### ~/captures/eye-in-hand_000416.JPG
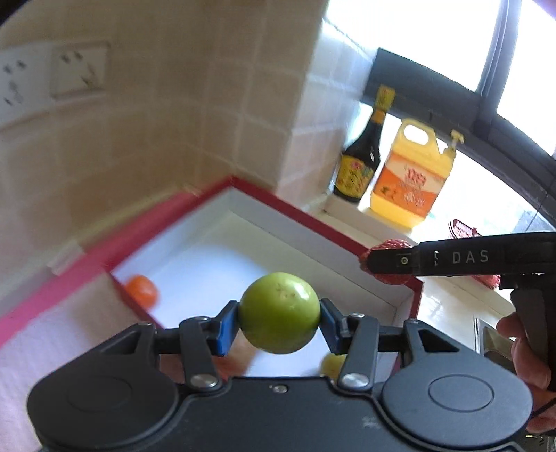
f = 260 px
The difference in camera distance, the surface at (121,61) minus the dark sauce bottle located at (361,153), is -0.284 m.
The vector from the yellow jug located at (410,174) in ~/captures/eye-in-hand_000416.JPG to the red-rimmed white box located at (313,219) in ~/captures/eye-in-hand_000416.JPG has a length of 0.290 m.
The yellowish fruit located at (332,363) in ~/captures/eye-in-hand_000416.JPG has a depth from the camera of 0.231 m.
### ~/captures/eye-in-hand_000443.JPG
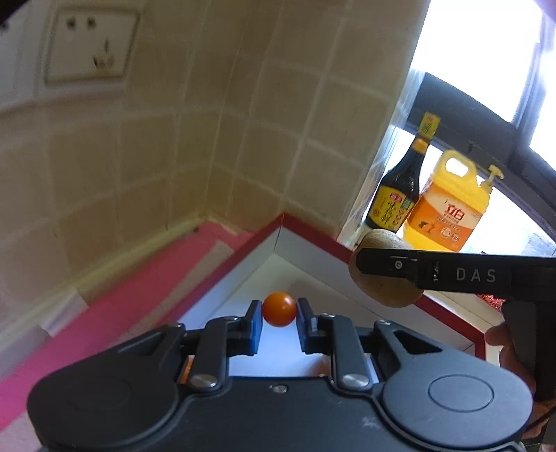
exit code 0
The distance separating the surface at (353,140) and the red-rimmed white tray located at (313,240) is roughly 0.123 m.
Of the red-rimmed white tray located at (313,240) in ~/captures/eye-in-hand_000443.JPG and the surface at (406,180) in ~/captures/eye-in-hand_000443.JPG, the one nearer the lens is the red-rimmed white tray located at (313,240) in ~/captures/eye-in-hand_000443.JPG.
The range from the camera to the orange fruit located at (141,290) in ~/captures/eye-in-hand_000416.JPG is 0.245 m.
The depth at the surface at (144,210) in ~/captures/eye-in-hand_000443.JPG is 0.282 m.
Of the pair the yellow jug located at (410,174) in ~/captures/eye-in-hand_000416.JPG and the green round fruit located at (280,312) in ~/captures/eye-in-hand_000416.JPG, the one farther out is the yellow jug.
